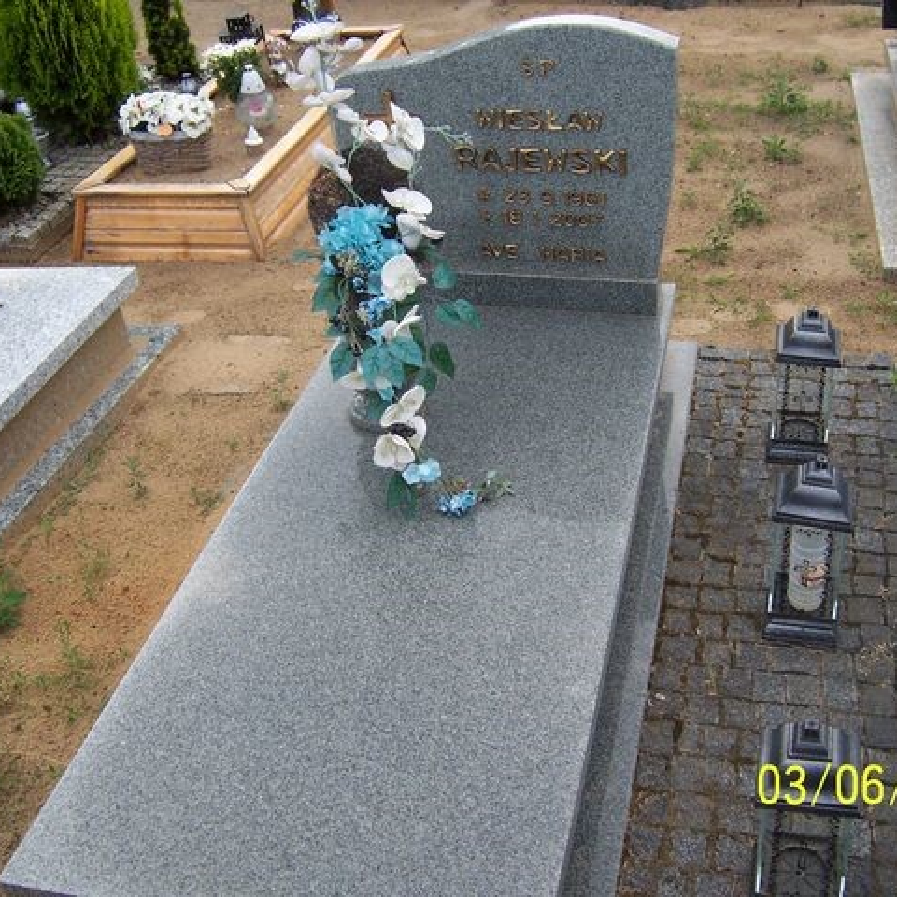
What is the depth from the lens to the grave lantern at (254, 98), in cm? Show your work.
Edge pixels: (256, 68), (246, 126)
Real size parallel to the image plane ≈ 22.0 cm
Size in pixels = √((256 − 246)² + (126 − 68)²) = 59 px
Focal length ≈ 1140 px
Depth = focal length × real size ÷ size in pixels = 1140 × 22.0 ÷ 59 = 425.1 cm
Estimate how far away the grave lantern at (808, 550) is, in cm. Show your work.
Edge pixels: (818, 456), (803, 644)
Real size parallel to the image plane ≈ 36.8 cm
Size in pixels = √((818 − 803)² + (644 − 456)²) = 189 px
Depth = focal length × real size ÷ size in pixels = 1140 × 36.8 ÷ 189 = 222.0 cm
